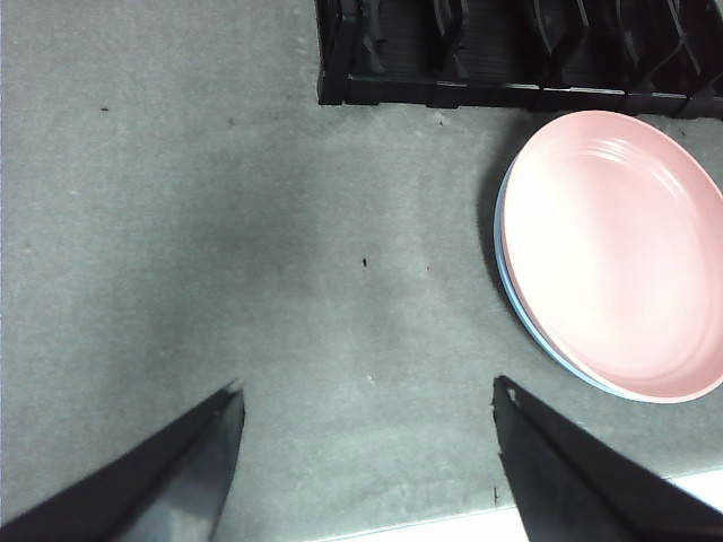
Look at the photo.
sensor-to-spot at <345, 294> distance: 315mm
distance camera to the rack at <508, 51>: 389mm
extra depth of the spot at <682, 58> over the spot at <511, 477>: 299mm
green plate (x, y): no green plate in this image
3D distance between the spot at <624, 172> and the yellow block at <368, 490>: not in view
